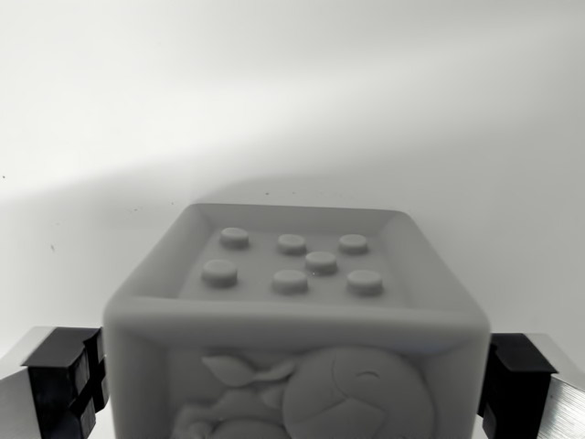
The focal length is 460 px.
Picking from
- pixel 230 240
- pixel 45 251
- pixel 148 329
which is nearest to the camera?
pixel 148 329

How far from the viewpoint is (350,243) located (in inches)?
3.72

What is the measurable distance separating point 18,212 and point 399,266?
92mm

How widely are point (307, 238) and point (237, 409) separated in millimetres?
39

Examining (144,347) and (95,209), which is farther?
(95,209)

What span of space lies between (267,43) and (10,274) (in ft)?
0.28

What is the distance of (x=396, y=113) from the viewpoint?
107 mm

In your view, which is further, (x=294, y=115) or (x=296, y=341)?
(x=294, y=115)

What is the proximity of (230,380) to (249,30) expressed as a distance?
7.3cm

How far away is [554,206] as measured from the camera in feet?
0.37

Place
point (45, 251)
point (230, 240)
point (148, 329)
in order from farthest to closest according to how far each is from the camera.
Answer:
point (45, 251) > point (230, 240) > point (148, 329)

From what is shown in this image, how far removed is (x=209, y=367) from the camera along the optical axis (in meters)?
0.07

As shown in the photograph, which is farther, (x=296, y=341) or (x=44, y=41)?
(x=44, y=41)

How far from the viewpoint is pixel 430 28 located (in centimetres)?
10.2

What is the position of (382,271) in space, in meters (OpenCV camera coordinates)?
(0.016, 0.010, 0.088)

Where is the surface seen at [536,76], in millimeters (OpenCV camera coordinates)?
(53, -32, 105)

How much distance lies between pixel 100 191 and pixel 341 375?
7.5 centimetres

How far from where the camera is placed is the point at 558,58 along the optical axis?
0.10 meters

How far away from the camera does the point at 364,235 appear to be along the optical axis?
0.10 meters

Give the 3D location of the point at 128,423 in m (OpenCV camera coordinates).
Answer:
(-0.027, 0.032, 0.074)

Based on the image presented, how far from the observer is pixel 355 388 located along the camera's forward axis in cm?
7.2

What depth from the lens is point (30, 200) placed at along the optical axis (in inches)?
4.44
